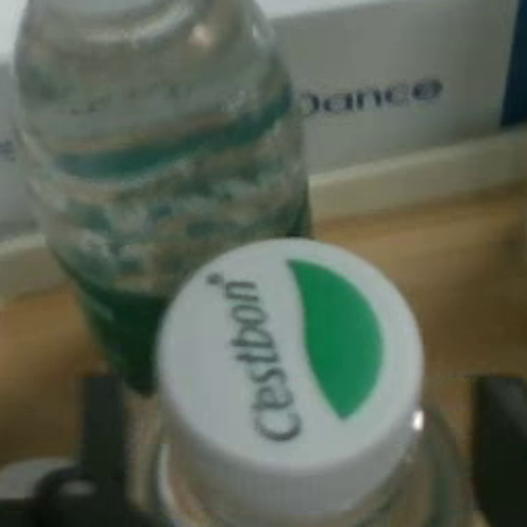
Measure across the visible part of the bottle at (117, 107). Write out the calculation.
Physical span: about 5.3 cm
Edges: (19, 140), (277, 54)
Span in pixels = sqrt((277 - 19)^2 + (140 - 54)^2) = 272 px
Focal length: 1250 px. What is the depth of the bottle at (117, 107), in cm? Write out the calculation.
Distance = focal length * physical span / span in pixels = 1250 * 5.3 / 272 = 24.4 cm
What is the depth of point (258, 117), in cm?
24.0
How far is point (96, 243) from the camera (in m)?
0.261
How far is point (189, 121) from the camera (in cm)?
23.2
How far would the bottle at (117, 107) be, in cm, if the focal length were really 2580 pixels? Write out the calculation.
Distance = focal length * physical span / span in pixels = 2580 * 5.3 / 272 = 50.3 cm
